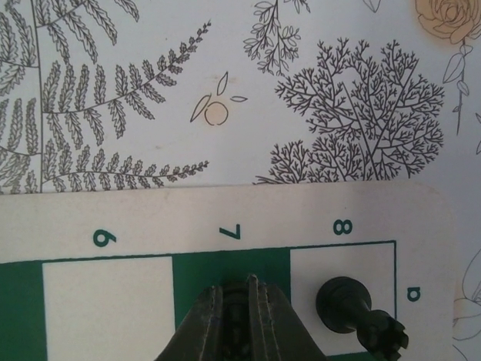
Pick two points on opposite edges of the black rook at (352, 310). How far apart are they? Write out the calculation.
Real size ≈ 3.0 cm
Edge pixels: (320, 287), (403, 348)
Size in the image = √((403 − 320)² + (348 − 287)²) = 103 px
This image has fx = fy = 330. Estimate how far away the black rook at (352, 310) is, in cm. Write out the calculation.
Depth = focal length × real size ÷ size in the image = 330 × 3.0 ÷ 103 = 9.6 cm
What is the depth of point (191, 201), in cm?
10.1
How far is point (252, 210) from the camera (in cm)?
10.4
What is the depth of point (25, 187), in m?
0.095
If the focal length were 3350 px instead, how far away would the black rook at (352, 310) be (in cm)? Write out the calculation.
Depth = focal length × real size ÷ size in the image = 3350 × 3.0 ÷ 103 = 97.6 cm
